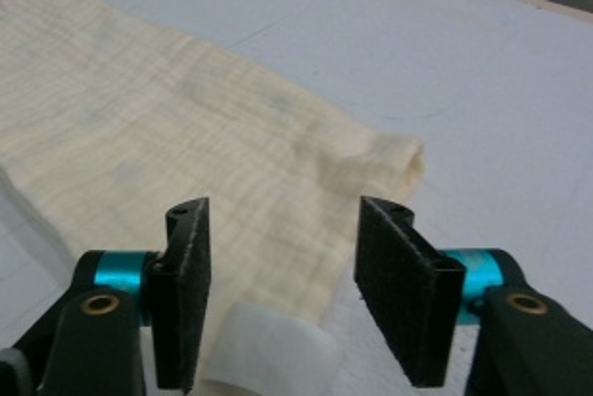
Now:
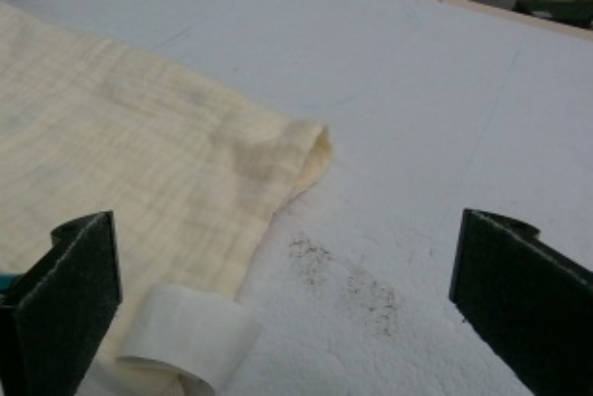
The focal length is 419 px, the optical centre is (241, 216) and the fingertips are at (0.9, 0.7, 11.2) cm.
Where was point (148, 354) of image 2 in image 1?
[232, 379]
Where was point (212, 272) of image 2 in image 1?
[296, 293]
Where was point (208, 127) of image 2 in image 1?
[291, 136]
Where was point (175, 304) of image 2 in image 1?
[262, 325]
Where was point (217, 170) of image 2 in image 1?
[301, 182]
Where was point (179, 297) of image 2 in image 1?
[265, 317]
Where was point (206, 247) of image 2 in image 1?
[290, 265]
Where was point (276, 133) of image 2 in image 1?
[364, 147]
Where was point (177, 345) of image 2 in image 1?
[263, 371]
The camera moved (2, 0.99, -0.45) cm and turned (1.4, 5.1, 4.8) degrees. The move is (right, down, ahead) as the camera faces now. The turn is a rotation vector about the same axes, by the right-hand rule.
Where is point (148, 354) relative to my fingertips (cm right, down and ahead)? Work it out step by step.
Same point in image 1: (232, 379)
Lens distortion: small
Corrected for the turn = (232, 379) rotated by (-1.4, -5.1, -4.8) degrees = (209, 393)
Shift in x = 209 - 148 = 61 px
Pixels from centre = 209 - 241 = -32 px
Depth = (focal length * move right - pixels from centre * move ahead) / shift = (419 * 2 - (-32) * (-0.45)) / 61 = (838 - 14.4) / 61 = 823.6 / 61 = 13.5 cm
Right of the camera = (x - centre x) * depth / focal length = (148 - 241) * 13.5 / 419 = -3.0 cm
Down from the camera = (y - centre y) * depth / focal length = (354 - 216) * 13.5 / 419 = 4.4 cm
Offset = (right, down, depth) - fingertips = (-3.0, 4.4, 13.5) - (0.9, 0.7, 11.2) = (-3.9, 3.7, 2.3) cm
Between the fingers? no
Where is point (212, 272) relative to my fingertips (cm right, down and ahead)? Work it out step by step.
Same point in image 1: (296, 293)
Lens distortion: small
Corrected for the turn = (296, 293) rotated by (-1.4, -5.1, -4.8) degrees = (265, 300)
Shift in x = 265 - 212 = 53 px
Pixels from centre = 265 - 241 = 24 px
Depth = (focal length * move right - pixels from centre * move ahead) / shift = (419 * 2 - 24 * (-0.45)) / 53 = (838 - (-10.8)) / 53 = 848.8 / 53 = 16.0 cm
Right of the camera = (x - centre x) * depth / focal length = (212 - 241) * 16.0 / 419 = -1.1 cm
Down from the camera = (y - centre y) * depth / focal length = (272 - 216) * 16.0 / 419 = 2.1 cm
Offset = (right, down, depth) - fingertips = (-1.1, 2.1, 16.0) - (0.9, 0.7, 11.2) = (-2.0, 1.4, 4.8) cm
Between the fingers? no
